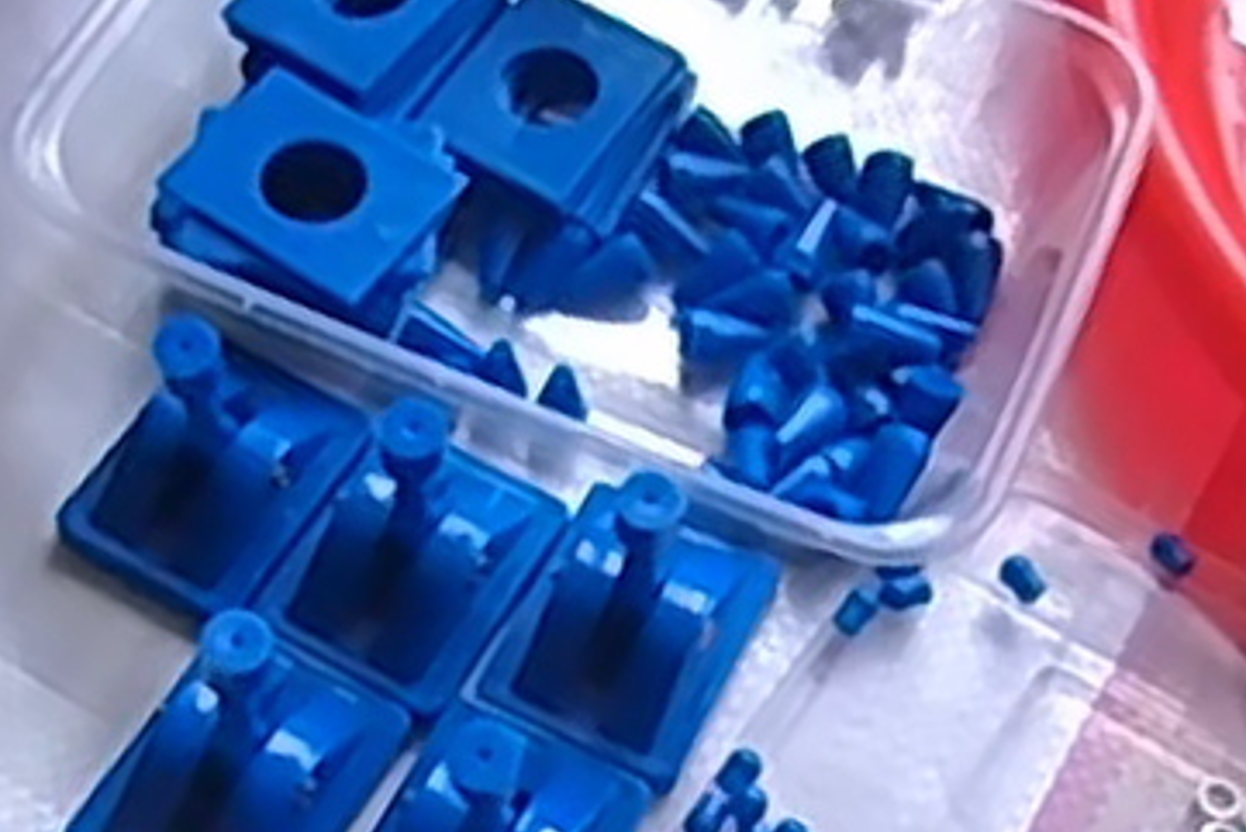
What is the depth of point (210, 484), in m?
0.329
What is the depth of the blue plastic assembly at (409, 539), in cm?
33.8
